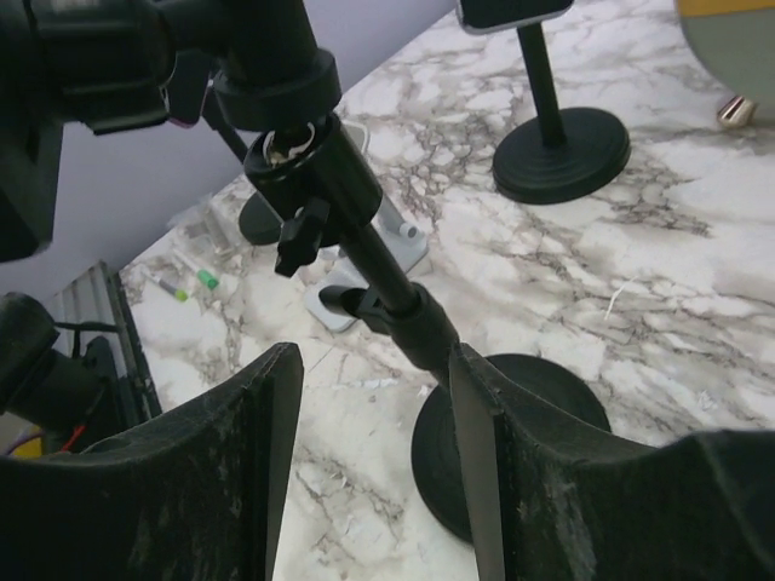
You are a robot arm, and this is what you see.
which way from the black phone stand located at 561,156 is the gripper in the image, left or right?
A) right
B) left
B) left

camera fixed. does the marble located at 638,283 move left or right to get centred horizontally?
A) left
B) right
A) left

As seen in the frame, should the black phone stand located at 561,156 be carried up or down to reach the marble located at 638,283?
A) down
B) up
A) down

